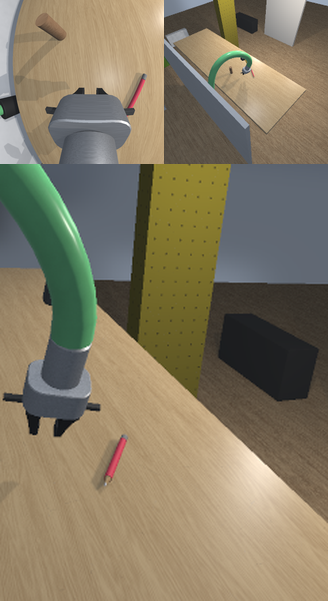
Q: Checking: how far is the cylinder at column 50, row 26 from my camera right now?
A: around 135 mm
Q: Tell me the distance between the camera and the pen at column 137, row 91.
A: around 156 mm
Q: In three-dimensional space, how far apart are the pen at column 137, row 91 and the cylinder at column 50, row 26?
A: around 204 mm
Q: In this image, which is closer: the spot at column 124, row 39 or the spot at column 15, row 36?
A: the spot at column 124, row 39
Q: What's the camera's distance to the spot at column 63, row 45?
A: around 197 mm
Q: Please verify whether the lens is less than 270 mm from the spot at column 45, row 14.
A: yes
Q: From the camera's point of view, which is nearer: the spot at column 145, row 15 or the spot at column 15, row 78?
A: the spot at column 145, row 15
